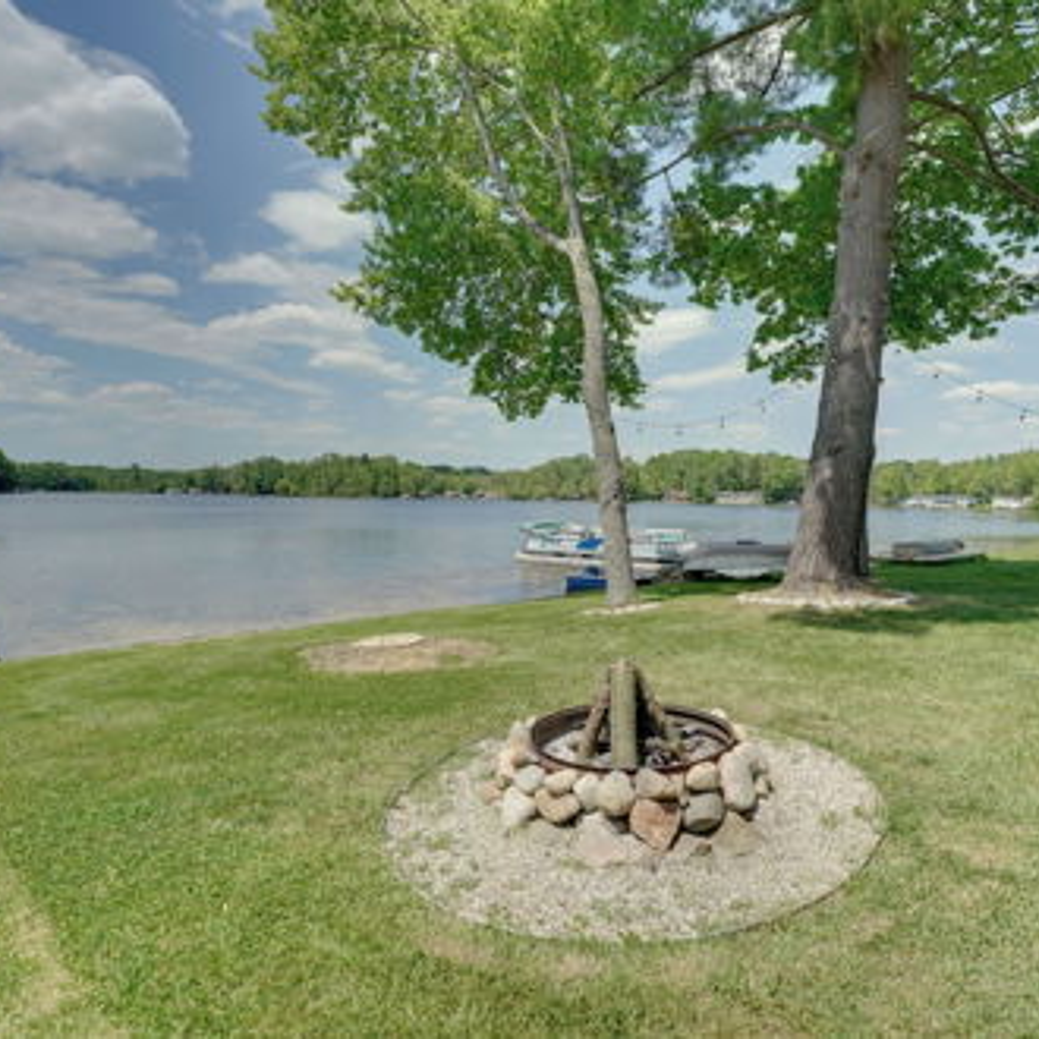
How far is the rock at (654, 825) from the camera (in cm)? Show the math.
Edges: (627, 824), (681, 824)
Physical size ≈ 29.5 cm
Size in the image = 681 - 627 = 54 px
Focal length ≈ 690 px
Distance from the camera = focal length * physical size / size in the image = 690 * 29.5 / 54 = 376.9 cm
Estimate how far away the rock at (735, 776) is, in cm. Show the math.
Edges: (733, 749), (747, 813)
Physical size ≈ 38.3 cm
Size in the image = sqrt((747 - 733)^2 + (813 - 749)^2) = 66 px
Distance from the camera = focal length * physical size / size in the image = 690 * 38.3 / 66 = 400.4 cm
